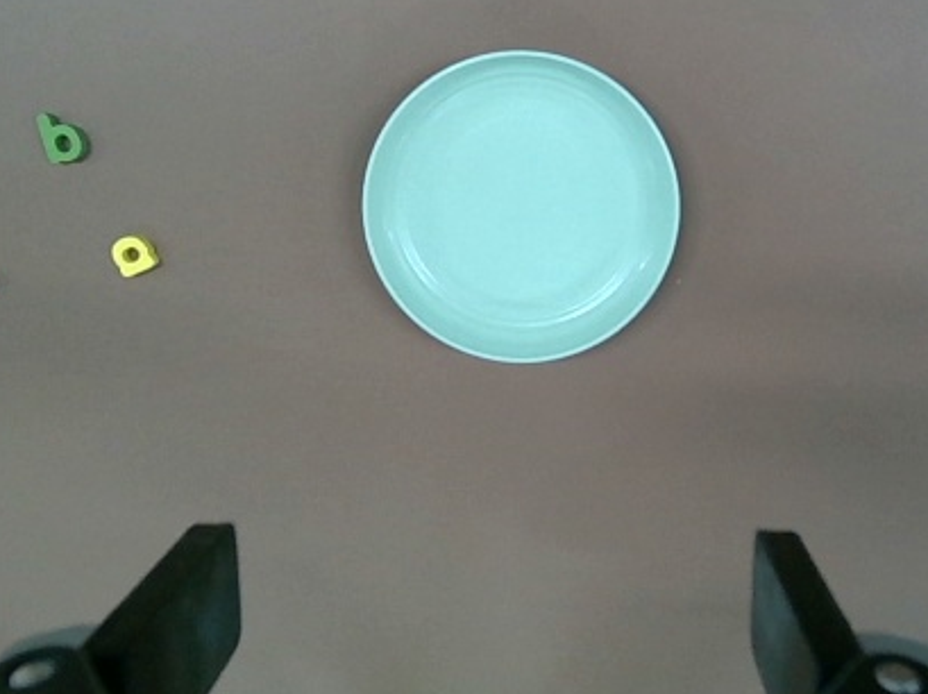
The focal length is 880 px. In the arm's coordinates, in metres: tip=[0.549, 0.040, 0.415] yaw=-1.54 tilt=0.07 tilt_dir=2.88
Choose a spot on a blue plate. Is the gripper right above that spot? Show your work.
Blue plate: pixel (522, 202)
Going straight down, the gripper lands at: (550, 208)
Offset right in the image ≈ -0.018 m
Offset up in the image ≈ 0.004 m
Image right, in the arm's axes = (cos(yaw), sin(yaw)) = (cos(-1.54), sin(-1.54)) = (0.031, -1.000)
Image up, in the arm's axes = (-sin(yaw), cos(yaw)) = (1.000, 0.031)
Move = offset right × image right + offset up × image up = -0.018 × (0.031, -1.000) + 0.004 × (1.000, 0.031) = (0.003, 0.018) m
Goal = tip + move = (0.549, 0.040) + (0.003, 0.018) = (0.552, 0.058) m
Length of the move = √(0.003² + 0.018²) = 0.018 m
Lined up (within 0.02 m)? 0.018 < 0.02, so yes
